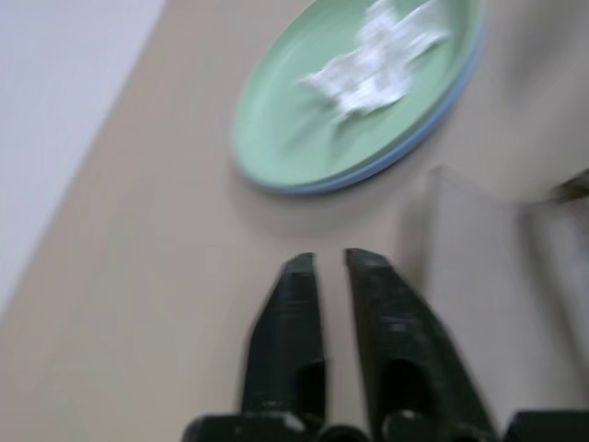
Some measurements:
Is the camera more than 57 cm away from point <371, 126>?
No
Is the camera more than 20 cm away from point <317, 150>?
Yes
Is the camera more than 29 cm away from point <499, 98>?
No
